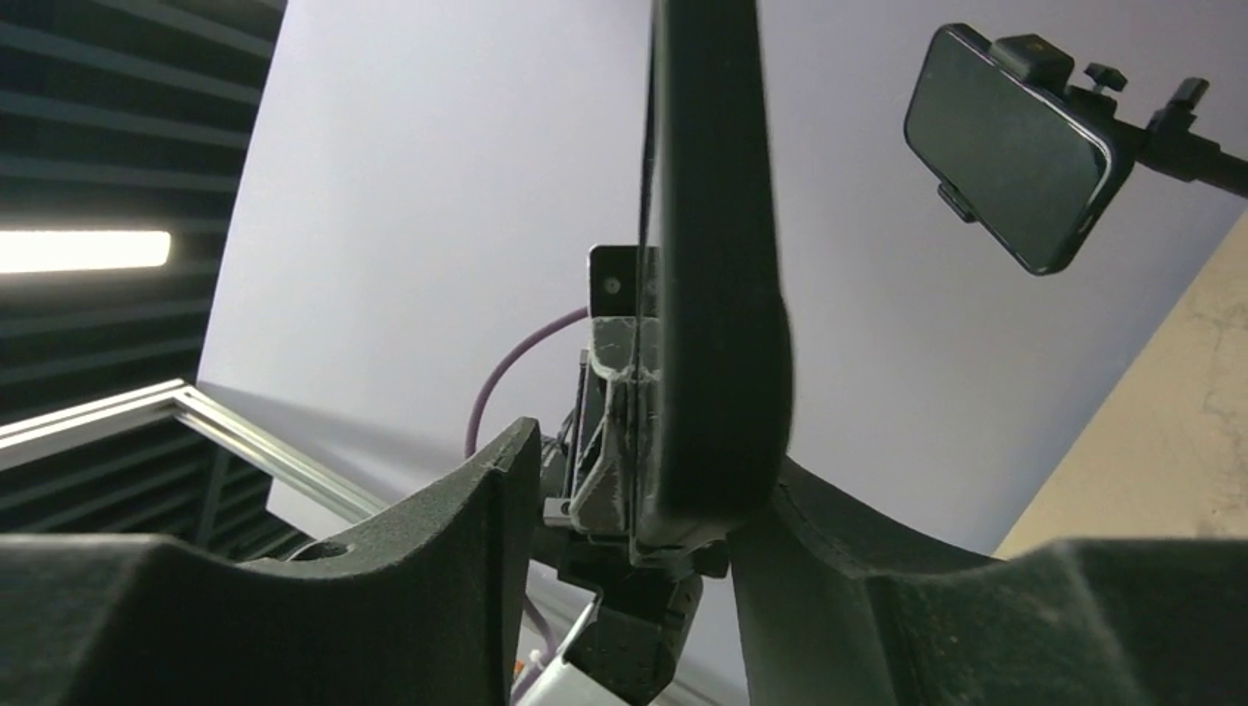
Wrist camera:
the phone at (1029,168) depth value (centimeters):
31.1
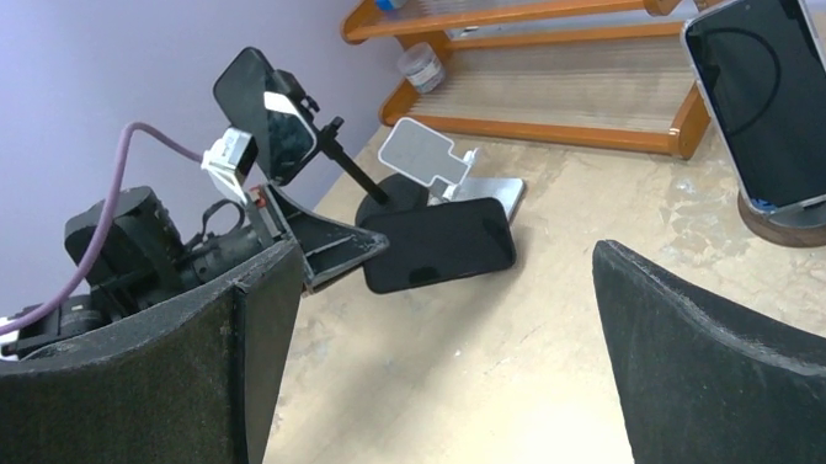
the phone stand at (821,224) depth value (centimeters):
39.4
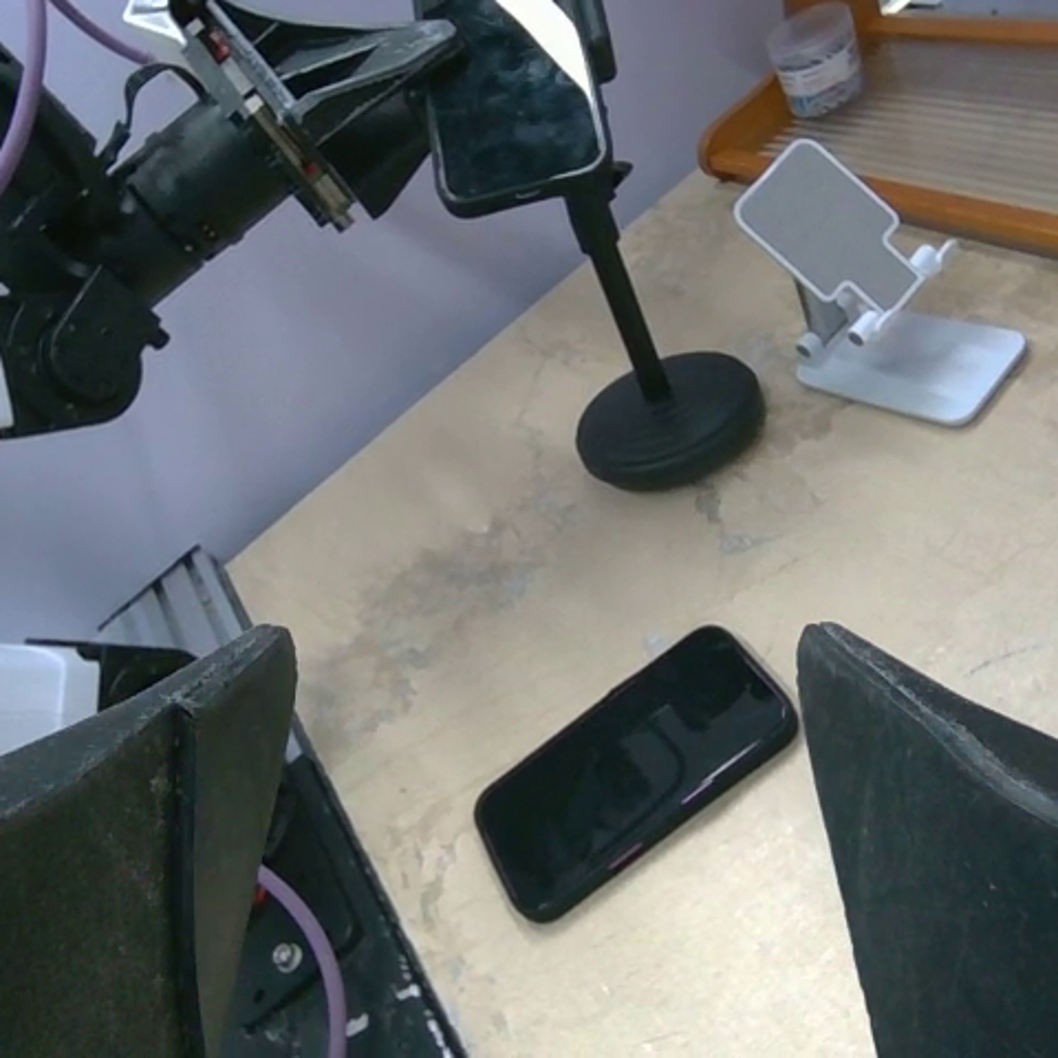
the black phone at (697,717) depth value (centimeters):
43.3
